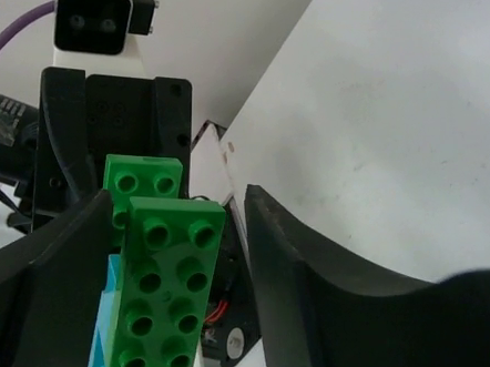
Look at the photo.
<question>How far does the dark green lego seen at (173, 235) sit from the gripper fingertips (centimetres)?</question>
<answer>1.5 cm</answer>
